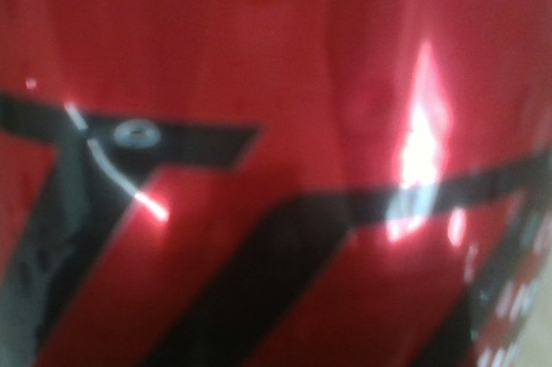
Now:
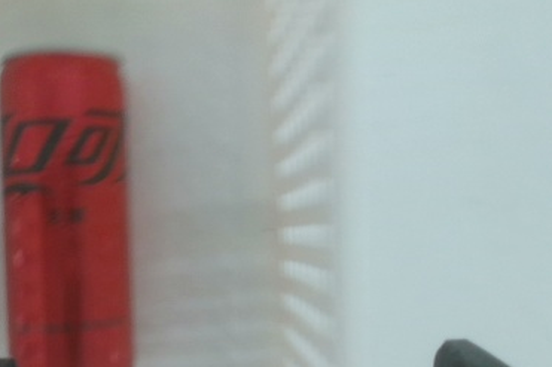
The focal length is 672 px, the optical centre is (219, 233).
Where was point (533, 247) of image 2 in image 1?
out of view
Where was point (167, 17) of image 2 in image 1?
out of view
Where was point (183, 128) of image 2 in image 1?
out of view
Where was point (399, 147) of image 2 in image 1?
out of view
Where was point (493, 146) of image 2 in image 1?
out of view
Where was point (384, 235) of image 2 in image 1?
out of view
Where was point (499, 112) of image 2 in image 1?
out of view
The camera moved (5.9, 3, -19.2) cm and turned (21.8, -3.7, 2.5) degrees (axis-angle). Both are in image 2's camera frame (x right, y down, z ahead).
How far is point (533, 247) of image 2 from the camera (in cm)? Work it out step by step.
Match in image 1: out of view, so can't triangulate
Depth by eye ~ 33.6 cm
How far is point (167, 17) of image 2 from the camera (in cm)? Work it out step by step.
Match in image 1: out of view, so can't triangulate
Depth by eye ~ 30.7 cm
